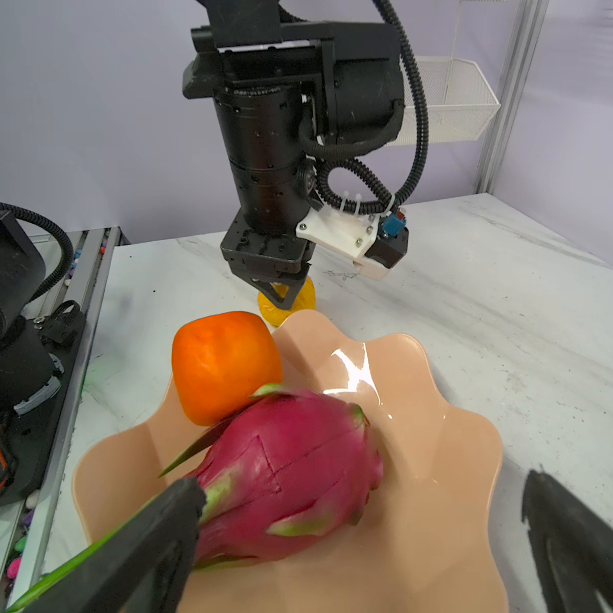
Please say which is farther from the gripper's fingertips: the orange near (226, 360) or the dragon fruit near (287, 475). The orange
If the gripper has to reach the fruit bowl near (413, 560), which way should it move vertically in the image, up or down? Down
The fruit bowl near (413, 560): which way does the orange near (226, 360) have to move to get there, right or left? Right
